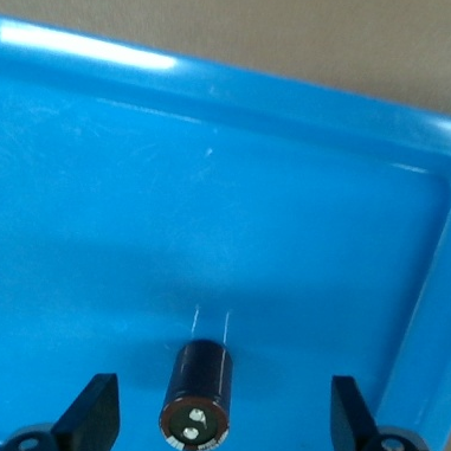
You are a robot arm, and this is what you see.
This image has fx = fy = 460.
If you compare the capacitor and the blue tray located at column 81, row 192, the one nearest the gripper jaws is the capacitor.
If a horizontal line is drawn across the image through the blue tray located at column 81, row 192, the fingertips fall below it.
